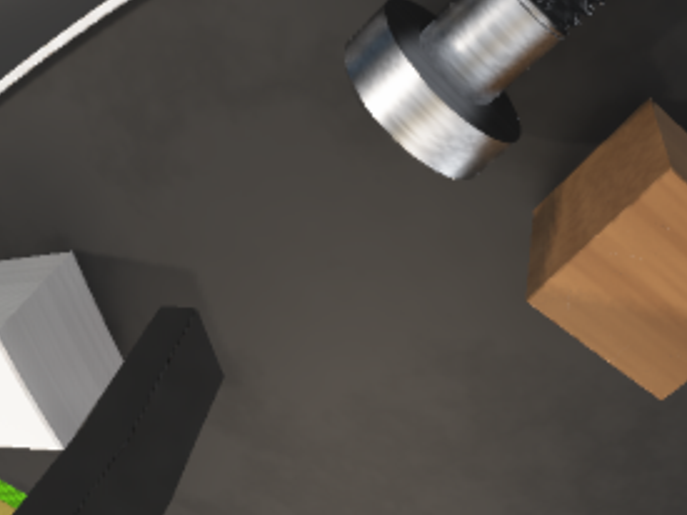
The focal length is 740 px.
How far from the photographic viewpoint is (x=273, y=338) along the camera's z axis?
0.214m

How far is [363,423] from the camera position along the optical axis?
0.223 meters

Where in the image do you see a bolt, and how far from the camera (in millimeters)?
[495, 33], 125 millimeters

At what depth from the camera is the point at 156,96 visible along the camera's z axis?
18.4 cm

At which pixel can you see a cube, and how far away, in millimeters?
(655, 256), 127 millimeters

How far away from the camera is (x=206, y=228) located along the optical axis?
20.1 cm
